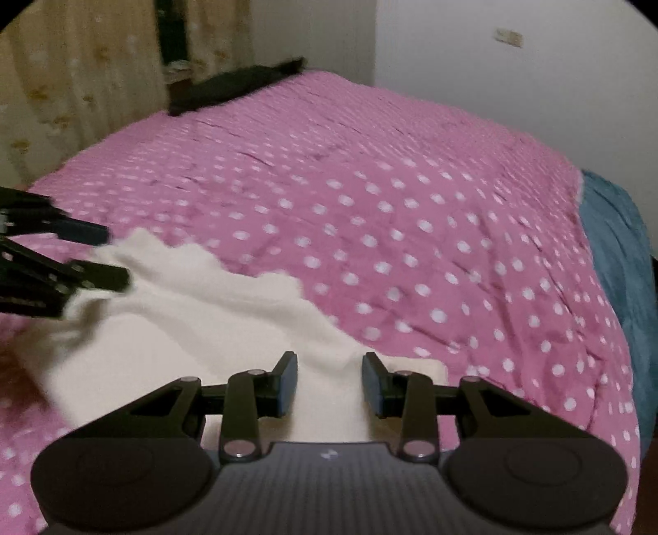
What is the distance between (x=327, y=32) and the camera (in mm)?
1325

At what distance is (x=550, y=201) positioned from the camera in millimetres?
483

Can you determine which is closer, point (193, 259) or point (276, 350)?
point (276, 350)

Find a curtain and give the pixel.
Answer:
[82,82]

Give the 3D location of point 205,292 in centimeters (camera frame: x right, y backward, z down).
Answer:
(-8.7, -20.5, 0.5)

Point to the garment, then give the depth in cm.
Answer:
(198, 313), 19.4 cm

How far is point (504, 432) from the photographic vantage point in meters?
0.06

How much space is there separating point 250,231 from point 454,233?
164 mm

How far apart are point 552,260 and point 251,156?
0.38 meters

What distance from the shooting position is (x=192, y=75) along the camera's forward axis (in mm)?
1509

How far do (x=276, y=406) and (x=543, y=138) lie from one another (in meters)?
1.98

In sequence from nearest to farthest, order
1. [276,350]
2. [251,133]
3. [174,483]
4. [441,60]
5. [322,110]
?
[174,483] → [276,350] → [251,133] → [322,110] → [441,60]

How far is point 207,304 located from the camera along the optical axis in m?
0.20

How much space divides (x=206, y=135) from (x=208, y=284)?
1.489 ft

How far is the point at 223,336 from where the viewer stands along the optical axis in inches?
7.20

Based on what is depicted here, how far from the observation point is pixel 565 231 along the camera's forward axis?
0.42 metres

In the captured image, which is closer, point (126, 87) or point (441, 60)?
point (126, 87)

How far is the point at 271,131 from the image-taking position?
0.54 m

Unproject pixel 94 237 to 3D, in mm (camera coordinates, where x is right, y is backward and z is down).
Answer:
(-195, -198, -39)
